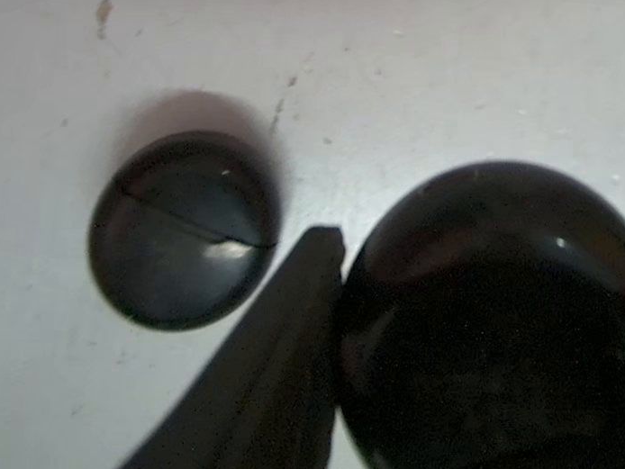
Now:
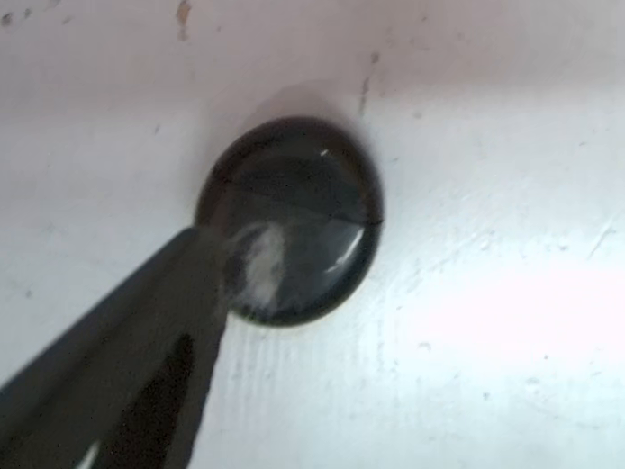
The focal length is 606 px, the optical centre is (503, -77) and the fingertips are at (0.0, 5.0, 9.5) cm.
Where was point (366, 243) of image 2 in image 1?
[256, 264]
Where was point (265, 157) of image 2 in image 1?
[167, 172]
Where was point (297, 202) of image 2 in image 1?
[193, 220]
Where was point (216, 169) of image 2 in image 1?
[121, 172]
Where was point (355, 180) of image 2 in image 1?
[254, 203]
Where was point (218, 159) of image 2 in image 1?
[125, 162]
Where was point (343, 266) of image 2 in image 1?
[231, 284]
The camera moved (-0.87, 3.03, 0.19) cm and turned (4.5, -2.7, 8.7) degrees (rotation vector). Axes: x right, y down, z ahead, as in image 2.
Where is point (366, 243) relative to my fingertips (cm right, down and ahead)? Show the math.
In image 1: (256, 264)
Lens distortion: small
With the camera's turn undone = (256, 264) rotated by (-4.5, 2.7, -8.7) degrees = (336, 356)
Disparity in y = 356 − 243 = 113 px
Pixels from centre = 356 − (-77) = 433 px
Depth = (focal length × move down − pixels from centre × move ahead) / disparity = (606 × 3.03 − 433 × 0.19) / 113 = (1836.18 − 82.27) / 113 = 1753.91 / 113 = 15.5 cm
Right of the camera ≈ -3.6 cm
Down from the camera ≈ 7.7 cm
From the fingertips = (right, down, depth) − fingertips = (-3.6, 7.7, 15.5) − (0.0, 5.0, 9.5) = (-3.6, 2.7, 6.0) cm
Between the fingers? no
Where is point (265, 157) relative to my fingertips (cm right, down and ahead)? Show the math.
In image 1: (167, 172)
Lens distortion: small
With the camera's turn undone = (167, 172) rotated by (-4.5, 2.7, -8.7) degrees = (236, 270)
Disparity in y = 270 − 157 = 113 px
Pixels from centre = 270 − (-77) = 347 px
Depth = (focal length × move down − pixels from centre × move ahead) / disparity = (606 × 3.03 − 347 × 0.19) / 113 = (1836.18 − 65.93) / 113 = 1770.25 / 113 = 15.7 cm
Right of the camera ≈ -6.2 cm
Down from the camera ≈ 5.7 cm
From the fingertips = (right, down, depth) − fingertips = (-6.2, 5.7, 15.7) − (0.0, 5.0, 9.5) = (-6.2, 0.7, 6.2) cm
Between the fingers? no
